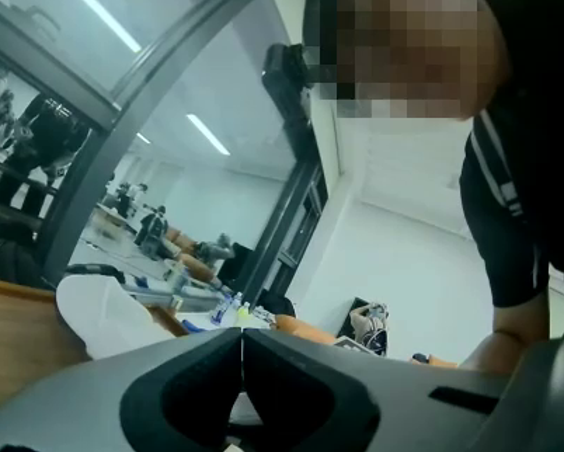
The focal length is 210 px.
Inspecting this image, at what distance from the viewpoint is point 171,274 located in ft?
4.50

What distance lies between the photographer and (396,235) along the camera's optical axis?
11.556 feet

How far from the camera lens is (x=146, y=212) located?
111.2 centimetres

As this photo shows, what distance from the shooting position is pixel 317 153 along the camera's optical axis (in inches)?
83.56

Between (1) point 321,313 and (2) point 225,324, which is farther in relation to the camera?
(1) point 321,313

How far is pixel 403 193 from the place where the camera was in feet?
11.14

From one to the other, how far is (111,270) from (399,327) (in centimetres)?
377.3

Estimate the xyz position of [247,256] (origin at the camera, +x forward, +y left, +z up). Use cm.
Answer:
(209.3, 34.0, -30.6)

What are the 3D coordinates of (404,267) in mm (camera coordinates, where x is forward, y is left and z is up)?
(3331, -2023, -659)

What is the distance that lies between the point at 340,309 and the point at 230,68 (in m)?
3.41

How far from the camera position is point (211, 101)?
1253 millimetres

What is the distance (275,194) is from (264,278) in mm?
898

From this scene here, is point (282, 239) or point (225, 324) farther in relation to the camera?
point (282, 239)

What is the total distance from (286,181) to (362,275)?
210.4 cm

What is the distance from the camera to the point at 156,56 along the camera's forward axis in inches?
20.23

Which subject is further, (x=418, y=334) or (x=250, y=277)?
(x=418, y=334)

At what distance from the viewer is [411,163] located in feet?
8.88

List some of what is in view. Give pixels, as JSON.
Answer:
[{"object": "slipper", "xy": [115, 313]}]
